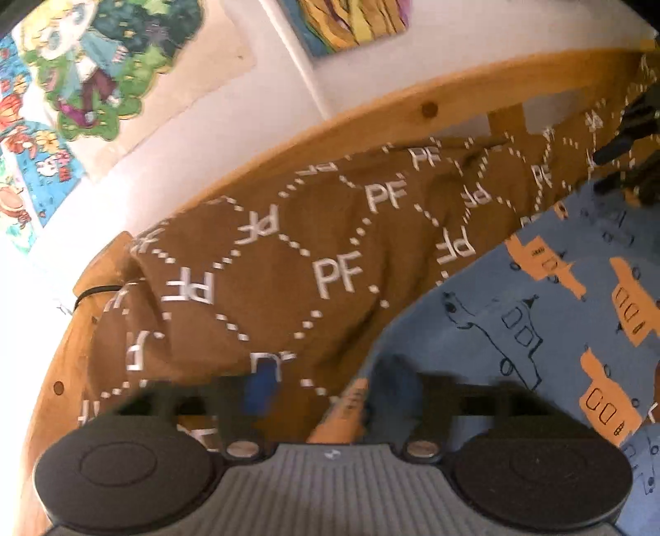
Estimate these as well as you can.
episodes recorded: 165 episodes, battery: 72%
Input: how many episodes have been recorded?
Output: 165 episodes have been recorded.
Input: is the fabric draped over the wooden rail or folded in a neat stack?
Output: draped over the rail
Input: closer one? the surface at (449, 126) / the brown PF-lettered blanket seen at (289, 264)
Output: brown PF-lettered blanket seen at (289, 264)
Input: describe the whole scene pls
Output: Brown fabric printed with white letters and dashed lines hangs along a curved wooden rail, next to blue fabric with orange and outlined vehicle-like shapes. Colorful cartoon-style pictures are on the pale wall behind. Dark gripper parts and a ribbed grey piece fill the bottom edge, and another black object pokes in at the upper right.
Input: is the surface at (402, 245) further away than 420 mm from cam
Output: no
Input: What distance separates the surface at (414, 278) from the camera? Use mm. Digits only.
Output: 209
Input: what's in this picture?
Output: A wrist or gripper camera view of brown and blue printed fabric draped by a curved wooden rail, with colorful pictures on the wall behind.
